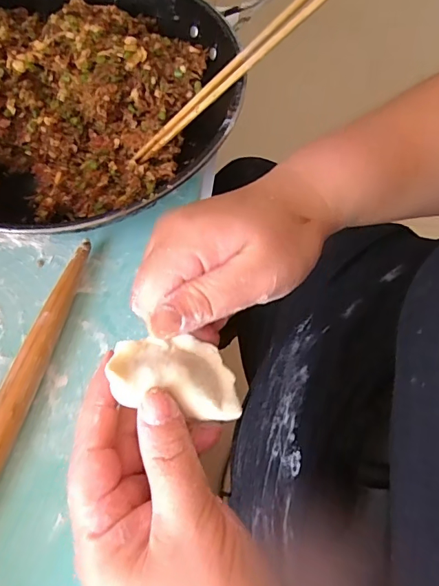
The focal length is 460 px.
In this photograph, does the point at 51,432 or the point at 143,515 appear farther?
the point at 51,432

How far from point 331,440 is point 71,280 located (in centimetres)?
23.4

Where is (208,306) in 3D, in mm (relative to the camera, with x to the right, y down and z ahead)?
(-5, 5, 191)

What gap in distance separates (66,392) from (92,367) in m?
0.028

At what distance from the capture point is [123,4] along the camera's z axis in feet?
1.501

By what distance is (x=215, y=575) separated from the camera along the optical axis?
0.534 feet

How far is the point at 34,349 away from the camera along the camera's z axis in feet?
1.160

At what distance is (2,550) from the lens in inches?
12.68

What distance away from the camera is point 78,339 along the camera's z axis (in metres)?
0.381

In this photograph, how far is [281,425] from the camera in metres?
0.315

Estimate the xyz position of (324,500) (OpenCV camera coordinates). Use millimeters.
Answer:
(55, 110, 262)

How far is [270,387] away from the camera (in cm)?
34.7

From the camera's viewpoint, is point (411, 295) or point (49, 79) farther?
point (49, 79)

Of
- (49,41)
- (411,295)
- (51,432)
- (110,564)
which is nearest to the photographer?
(110,564)

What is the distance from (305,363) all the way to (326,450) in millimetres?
67

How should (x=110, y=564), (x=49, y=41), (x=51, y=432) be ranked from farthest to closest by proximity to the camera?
(x=49, y=41)
(x=51, y=432)
(x=110, y=564)

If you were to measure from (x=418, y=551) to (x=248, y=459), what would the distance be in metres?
0.166

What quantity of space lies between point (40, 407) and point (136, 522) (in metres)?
0.212

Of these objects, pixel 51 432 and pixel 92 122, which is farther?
pixel 92 122

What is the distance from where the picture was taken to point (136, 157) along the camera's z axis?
1.385ft

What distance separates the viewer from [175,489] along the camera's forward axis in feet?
0.566

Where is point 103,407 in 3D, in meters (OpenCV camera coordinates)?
(-0.048, 0.047, 0.191)

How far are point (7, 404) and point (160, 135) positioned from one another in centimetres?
26.2
